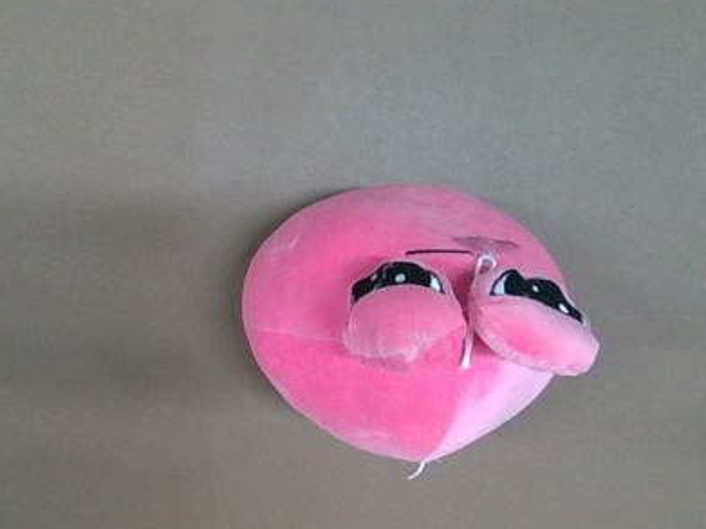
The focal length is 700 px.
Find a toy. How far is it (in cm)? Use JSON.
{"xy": [410, 318], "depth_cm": 28.2}
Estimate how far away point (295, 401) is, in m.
0.412
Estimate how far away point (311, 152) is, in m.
0.453
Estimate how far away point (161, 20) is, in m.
0.433
